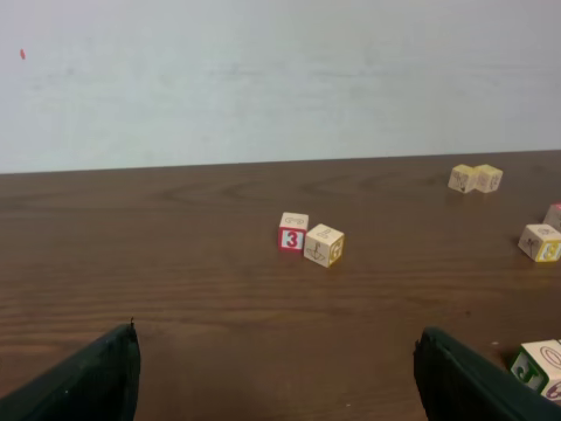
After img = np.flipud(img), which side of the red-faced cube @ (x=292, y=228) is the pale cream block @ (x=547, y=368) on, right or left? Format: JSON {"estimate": "right"}
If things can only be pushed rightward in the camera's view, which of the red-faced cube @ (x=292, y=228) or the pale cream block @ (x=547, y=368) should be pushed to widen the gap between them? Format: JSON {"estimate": "the pale cream block"}
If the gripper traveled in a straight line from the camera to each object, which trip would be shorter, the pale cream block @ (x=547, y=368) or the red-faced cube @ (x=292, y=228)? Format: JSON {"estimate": "the pale cream block"}
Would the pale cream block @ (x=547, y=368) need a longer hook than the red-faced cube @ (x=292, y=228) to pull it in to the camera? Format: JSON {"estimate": "no"}
